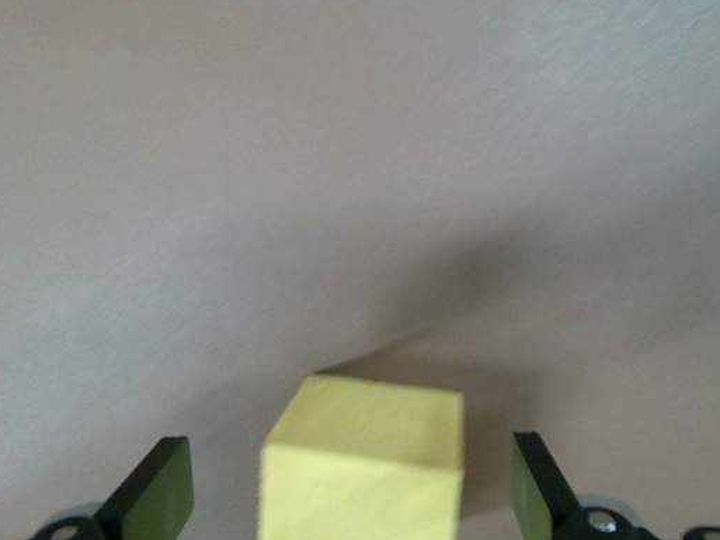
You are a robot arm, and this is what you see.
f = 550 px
[INFO] planar TCP move to the loose yellow foam cube at pixel x=357, y=487: 0.1 centimeters right, then 1.8 centimeters down.
[INFO] the loose yellow foam cube at pixel x=357, y=487 camera range: 17.0 centimeters.
